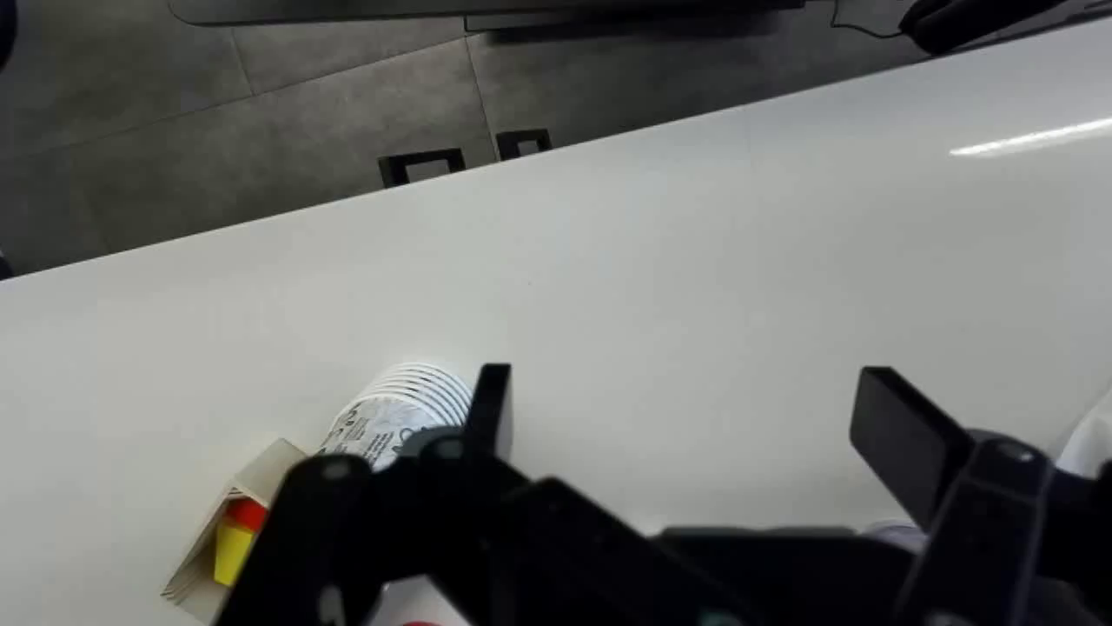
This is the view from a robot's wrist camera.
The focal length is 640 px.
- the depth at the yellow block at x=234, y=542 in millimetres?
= 465
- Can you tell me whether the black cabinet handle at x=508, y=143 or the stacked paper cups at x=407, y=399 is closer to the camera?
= stacked paper cups
